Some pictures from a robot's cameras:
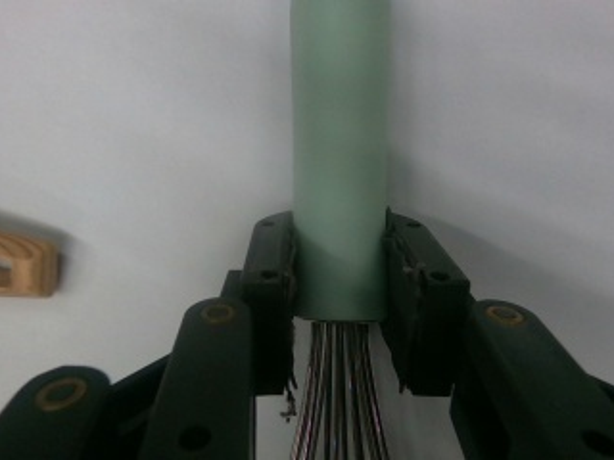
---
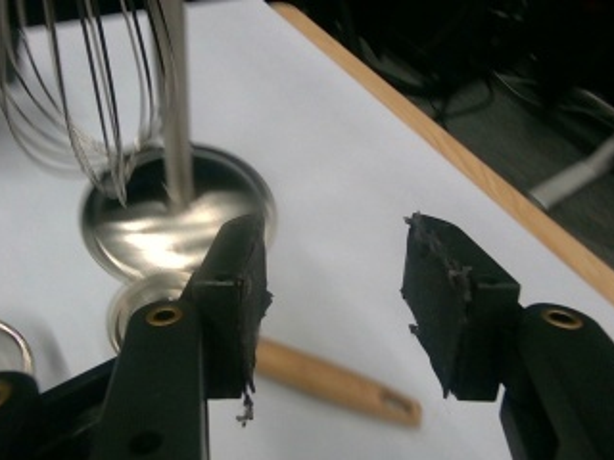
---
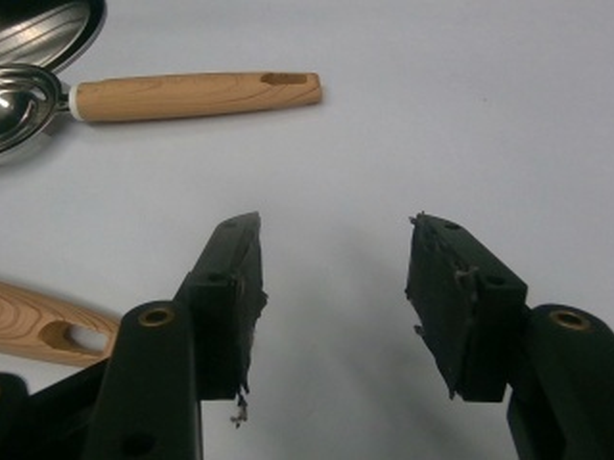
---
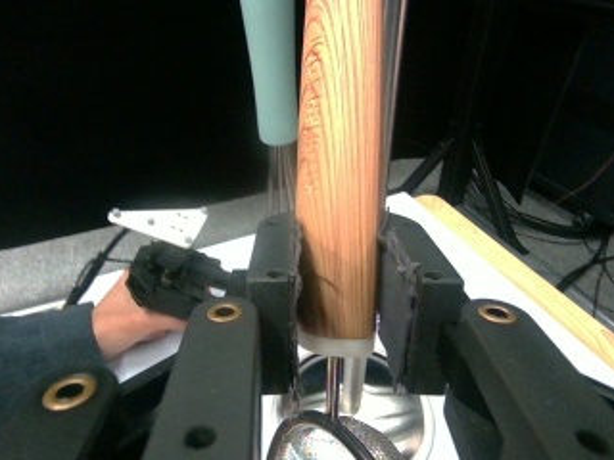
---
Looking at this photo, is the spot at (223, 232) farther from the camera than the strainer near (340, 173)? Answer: yes
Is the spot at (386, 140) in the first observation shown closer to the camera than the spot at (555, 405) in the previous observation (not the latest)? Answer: no
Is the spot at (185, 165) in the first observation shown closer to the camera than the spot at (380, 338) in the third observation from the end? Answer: yes
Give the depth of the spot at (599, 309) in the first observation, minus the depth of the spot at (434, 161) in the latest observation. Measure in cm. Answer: -148.7 cm
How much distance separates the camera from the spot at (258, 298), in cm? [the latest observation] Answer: 7.6 cm
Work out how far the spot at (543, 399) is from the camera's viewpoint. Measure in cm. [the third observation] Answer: 6.3 cm
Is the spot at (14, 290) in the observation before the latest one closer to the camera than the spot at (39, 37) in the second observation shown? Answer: yes
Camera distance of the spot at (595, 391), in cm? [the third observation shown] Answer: 5.5 cm
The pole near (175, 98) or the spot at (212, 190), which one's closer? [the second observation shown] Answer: the pole near (175, 98)
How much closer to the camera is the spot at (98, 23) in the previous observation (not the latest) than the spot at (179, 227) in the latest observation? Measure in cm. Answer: 11.8 cm
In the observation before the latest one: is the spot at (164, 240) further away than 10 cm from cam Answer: yes
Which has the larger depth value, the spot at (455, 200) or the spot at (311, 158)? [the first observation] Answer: the spot at (455, 200)
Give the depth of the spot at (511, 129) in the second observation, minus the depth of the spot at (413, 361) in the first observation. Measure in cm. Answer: 155.6 cm
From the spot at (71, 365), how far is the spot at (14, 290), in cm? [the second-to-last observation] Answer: 3.4 cm
